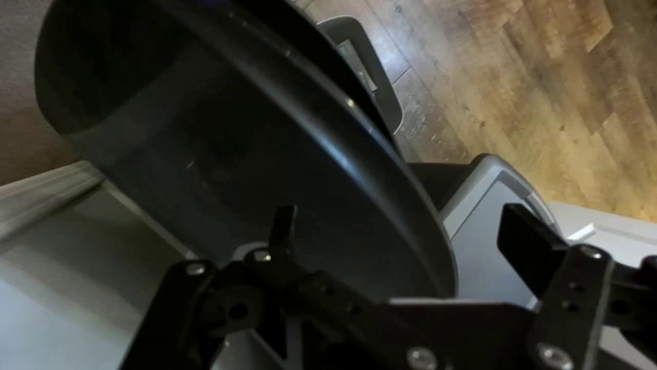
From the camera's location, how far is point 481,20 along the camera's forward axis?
1182 millimetres

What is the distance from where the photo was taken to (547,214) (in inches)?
22.77

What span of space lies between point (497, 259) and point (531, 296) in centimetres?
9.5

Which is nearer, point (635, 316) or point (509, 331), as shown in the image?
point (509, 331)

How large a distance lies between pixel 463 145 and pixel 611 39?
72.6 cm

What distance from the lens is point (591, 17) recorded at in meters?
1.324

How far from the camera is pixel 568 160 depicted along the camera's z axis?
1390 mm

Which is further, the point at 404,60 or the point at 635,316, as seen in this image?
the point at 404,60

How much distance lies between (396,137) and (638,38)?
42.13 inches

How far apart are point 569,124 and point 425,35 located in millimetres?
670

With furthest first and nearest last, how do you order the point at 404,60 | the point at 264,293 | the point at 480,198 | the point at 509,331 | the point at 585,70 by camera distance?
the point at 585,70 → the point at 404,60 → the point at 480,198 → the point at 264,293 → the point at 509,331

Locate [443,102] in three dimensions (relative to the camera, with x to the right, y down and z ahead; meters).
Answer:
(0.356, -0.261, 1.182)

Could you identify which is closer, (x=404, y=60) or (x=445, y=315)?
(x=445, y=315)

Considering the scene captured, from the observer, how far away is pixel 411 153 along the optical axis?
3.838 ft

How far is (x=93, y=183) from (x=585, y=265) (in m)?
0.876

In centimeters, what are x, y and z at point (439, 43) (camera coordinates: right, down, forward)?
(33.2, -43.2, 114.7)

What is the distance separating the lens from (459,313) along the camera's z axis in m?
0.093

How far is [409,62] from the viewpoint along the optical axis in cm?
112.5

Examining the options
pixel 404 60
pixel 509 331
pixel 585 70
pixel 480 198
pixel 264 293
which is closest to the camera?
pixel 509 331

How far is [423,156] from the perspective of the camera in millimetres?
1186

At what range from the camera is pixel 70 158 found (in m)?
0.895

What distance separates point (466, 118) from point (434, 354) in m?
1.247

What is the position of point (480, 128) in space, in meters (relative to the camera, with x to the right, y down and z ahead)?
(0.495, -0.190, 1.241)
